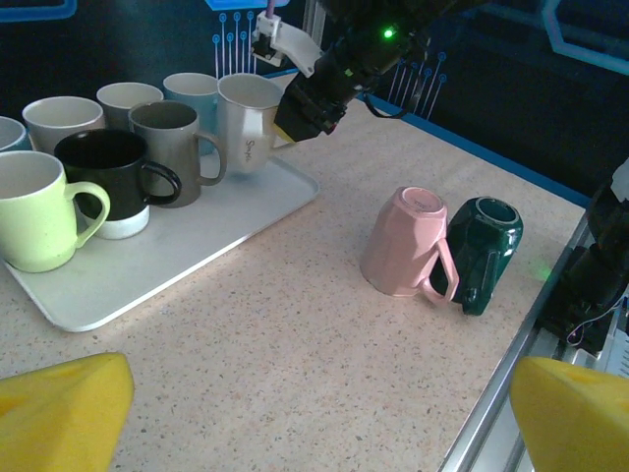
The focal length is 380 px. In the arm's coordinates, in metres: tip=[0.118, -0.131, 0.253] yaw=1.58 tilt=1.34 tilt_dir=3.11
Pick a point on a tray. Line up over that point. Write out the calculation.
Tray: at (117, 285)
Where the gripper would land: below the picture
Error right in the picture ≈ -0.173 m
Error up in the picture ≈ 0.216 m
Picture right, in the arm's axes = (cos(yaw), sin(yaw)) = (cos(1.58), sin(1.58)) = (-0.009, 1.000)
Picture up, in the arm's axes = (-sin(yaw), cos(yaw)) = (-1.000, -0.009)
Move = error right × picture right + error up × picture up = -0.173 × (-0.009, 1.000) + 0.216 × (-1.000, -0.009) = (-0.214, -0.175) m
Target = tip + move = (0.118, -0.131) + (-0.214, -0.175) = (-0.096, -0.306) m
Length of the move = √((-0.214)² + (-0.175)²) = 0.276 m
Lined up before moving (within 0.02 m)? 0.276 ≥ 0.02, so no
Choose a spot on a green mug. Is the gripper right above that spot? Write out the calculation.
Green mug: at (482, 251)
Where the gripper would land: below the picture
Error right in the picture ≈ 0.202 m
Error up in the picture ≈ 0.252 m
Picture right, in the arm's axes = (cos(yaw), sin(yaw)) = (cos(1.58), sin(1.58)) = (-0.009, 1.000)
Picture up, in the arm's axes = (-sin(yaw), cos(yaw)) = (-1.000, -0.009)
Move = error right × picture right + error up × picture up = 0.202 × (-0.009, 1.000) + 0.252 × (-1.000, -0.009) = (-0.254, 0.200) m
Target = tip + move = (0.118, -0.131) + (-0.254, 0.200) = (-0.136, 0.069) m
Length of the move = √((-0.254)² + 0.200²) = 0.323 m
Lined up (within 0.02 m)? 0.323 ≥ 0.02, so no
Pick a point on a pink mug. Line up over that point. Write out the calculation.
Pink mug: at (403, 241)
Where the gripper would land: below the picture
Error right in the picture ≈ 0.116 m
Error up in the picture ≈ 0.254 m
Picture right, in the arm's axes = (cos(yaw), sin(yaw)) = (cos(1.58), sin(1.58)) = (-0.009, 1.000)
Picture up, in the arm's axes = (-sin(yaw), cos(yaw)) = (-1.000, -0.009)
Move = error right × picture right + error up × picture up = 0.116 × (-0.009, 1.000) + 0.254 × (-1.000, -0.009) = (-0.255, 0.114) m
Target = tip + move = (0.118, -0.131) + (-0.255, 0.114) = (-0.137, -0.017) m
Length of the move = √((-0.255)² + 0.114²) = 0.279 m
Lined up before moving (within 0.02 m)? 0.279 ≥ 0.02, so no
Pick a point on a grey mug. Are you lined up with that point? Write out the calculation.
Grey mug: at (169, 147)
Where the gripper would land: below the picture
Error right in the picture ≈ -0.152 m
Error up in the picture ≈ 0.349 m
Picture right, in the arm's axes = (cos(yaw), sin(yaw)) = (cos(1.58), sin(1.58)) = (-0.009, 1.000)
Picture up, in the arm's axes = (-sin(yaw), cos(yaw)) = (-1.000, -0.009)
Move = error right × picture right + error up × picture up = -0.152 × (-0.009, 1.000) + 0.349 × (-1.000, -0.009) = (-0.348, -0.155) m
Target = tip + move = (0.118, -0.131) + (-0.348, -0.155) = (-0.230, -0.286) m
Length of the move = √((-0.348)² + (-0.155)²) = 0.381 m
Lined up (within 0.02 m)? 0.381 ≥ 0.02, so no
